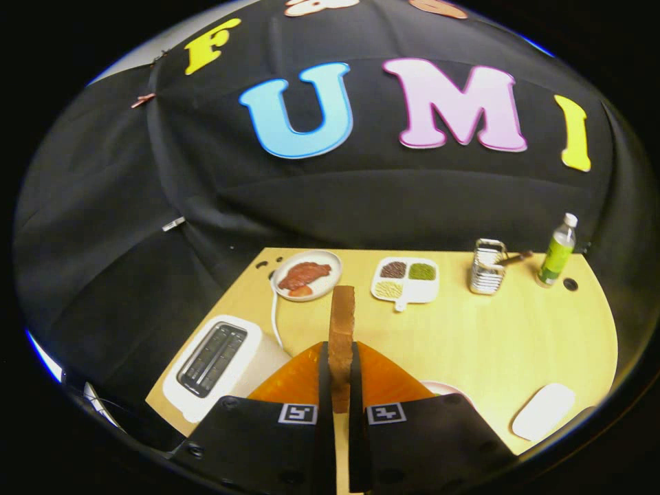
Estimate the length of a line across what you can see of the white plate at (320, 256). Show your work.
Actual size: about 21.0 cm
Edge pixels: (270, 285), (341, 267)
Size in pixels = sqrt((341 - 270)^2 + (285 - 267)^2) = 73 px
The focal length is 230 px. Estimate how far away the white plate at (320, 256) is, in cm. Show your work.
Depth = focal length * actual size / size in pixels = 230 * 21.0 / 73 = 66.2 cm
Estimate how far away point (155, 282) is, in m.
0.656
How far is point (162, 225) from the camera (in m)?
0.688
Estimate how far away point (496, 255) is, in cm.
44.2
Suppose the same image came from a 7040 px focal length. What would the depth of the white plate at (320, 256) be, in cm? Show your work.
Depth = focal length * actual size / size in pixels = 7040 * 21.0 / 73 = 2025.2 cm
